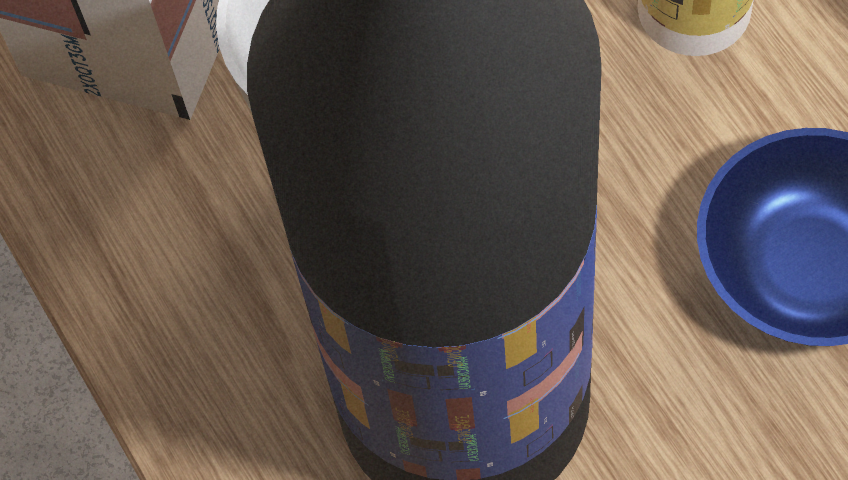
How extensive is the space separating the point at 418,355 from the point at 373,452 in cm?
11.0

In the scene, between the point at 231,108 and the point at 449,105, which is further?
the point at 231,108

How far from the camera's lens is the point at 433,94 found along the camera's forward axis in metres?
0.472

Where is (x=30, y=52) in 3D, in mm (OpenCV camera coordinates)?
(-145, -69, 766)

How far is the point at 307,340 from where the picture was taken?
73.6 centimetres

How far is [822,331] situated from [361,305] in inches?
8.86

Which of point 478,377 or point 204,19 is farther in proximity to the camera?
point 204,19

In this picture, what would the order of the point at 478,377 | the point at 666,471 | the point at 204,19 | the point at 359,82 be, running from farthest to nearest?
1. the point at 204,19
2. the point at 666,471
3. the point at 478,377
4. the point at 359,82

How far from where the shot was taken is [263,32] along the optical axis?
1.670ft

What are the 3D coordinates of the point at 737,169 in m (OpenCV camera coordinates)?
(0.110, -0.025, 0.730)

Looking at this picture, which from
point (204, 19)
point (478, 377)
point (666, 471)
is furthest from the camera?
point (204, 19)

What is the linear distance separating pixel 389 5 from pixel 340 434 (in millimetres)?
289

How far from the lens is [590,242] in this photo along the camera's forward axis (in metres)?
0.575

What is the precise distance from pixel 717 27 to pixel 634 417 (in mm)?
149

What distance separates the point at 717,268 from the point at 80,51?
242 mm

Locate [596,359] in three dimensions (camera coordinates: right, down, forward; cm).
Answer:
(6.0, 4.2, 72.6)

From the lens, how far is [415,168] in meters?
0.484

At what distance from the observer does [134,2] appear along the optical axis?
70.3 centimetres

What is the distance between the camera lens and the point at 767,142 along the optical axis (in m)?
0.730

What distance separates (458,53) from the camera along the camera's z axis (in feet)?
1.533

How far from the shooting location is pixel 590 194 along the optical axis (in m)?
0.545

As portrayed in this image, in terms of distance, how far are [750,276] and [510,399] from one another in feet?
0.500
